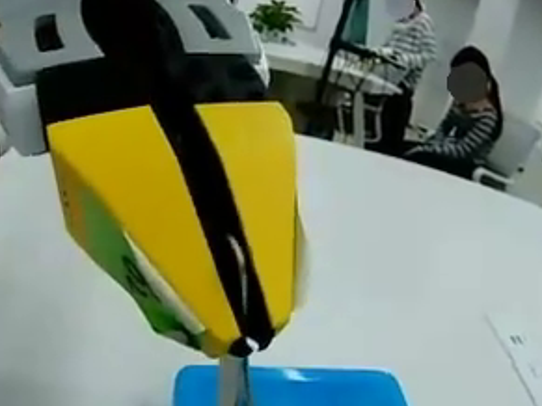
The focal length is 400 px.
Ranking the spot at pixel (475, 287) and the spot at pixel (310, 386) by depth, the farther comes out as the spot at pixel (475, 287).
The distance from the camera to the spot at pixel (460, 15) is 390.3 centimeters.
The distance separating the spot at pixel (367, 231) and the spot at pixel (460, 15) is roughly 467.0 centimeters.
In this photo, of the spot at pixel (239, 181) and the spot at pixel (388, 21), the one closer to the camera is the spot at pixel (239, 181).
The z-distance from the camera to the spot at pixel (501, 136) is 185.9 centimeters.
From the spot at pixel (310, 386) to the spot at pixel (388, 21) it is 186.0 centimeters.
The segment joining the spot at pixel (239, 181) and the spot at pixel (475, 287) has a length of 43.7 centimeters.
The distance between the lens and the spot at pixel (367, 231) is 46.0 centimeters.
